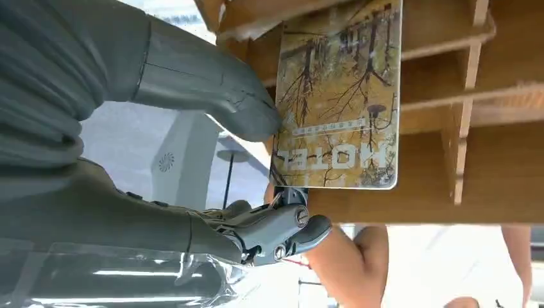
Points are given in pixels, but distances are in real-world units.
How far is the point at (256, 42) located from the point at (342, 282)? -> 55.4 cm
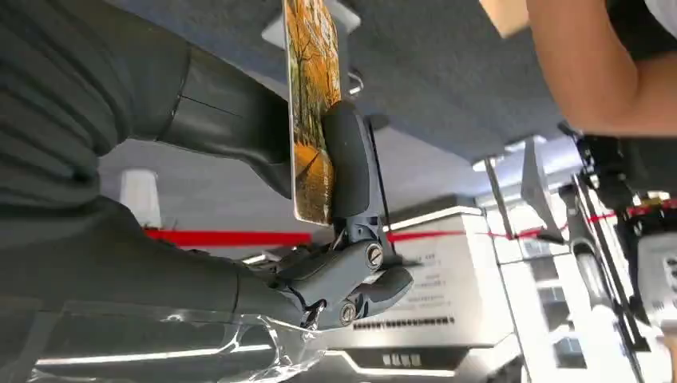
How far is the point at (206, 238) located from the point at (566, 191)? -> 163.5 cm
